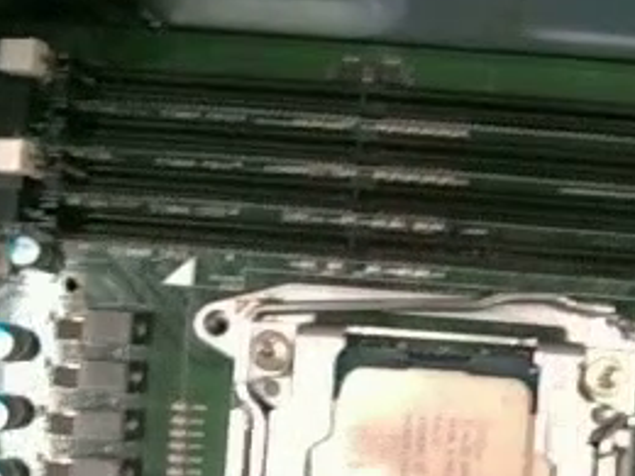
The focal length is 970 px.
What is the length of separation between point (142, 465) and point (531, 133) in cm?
10.8

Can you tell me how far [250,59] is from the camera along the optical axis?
0.706 feet

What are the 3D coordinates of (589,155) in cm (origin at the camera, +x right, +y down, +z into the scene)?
(5.7, -1.7, 20.4)

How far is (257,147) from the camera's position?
0.688 feet

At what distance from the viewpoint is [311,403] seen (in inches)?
7.75

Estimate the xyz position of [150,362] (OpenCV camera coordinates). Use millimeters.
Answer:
(-35, 27, 207)

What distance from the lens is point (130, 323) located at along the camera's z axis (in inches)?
7.96

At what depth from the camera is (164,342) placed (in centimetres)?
20.7

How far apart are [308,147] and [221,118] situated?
0.020m

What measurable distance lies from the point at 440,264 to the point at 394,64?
0.145 feet

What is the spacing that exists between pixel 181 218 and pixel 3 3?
5.9 cm

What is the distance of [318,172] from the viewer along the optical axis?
0.210 meters

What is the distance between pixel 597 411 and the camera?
0.635ft

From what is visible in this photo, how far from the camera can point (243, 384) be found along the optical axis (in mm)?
200

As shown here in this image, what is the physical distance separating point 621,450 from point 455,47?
0.305ft

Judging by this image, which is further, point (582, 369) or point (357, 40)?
point (357, 40)

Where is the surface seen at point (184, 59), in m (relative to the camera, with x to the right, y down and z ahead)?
(-0.028, -0.038, 0.216)

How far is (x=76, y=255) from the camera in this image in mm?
212

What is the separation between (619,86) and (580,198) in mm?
26
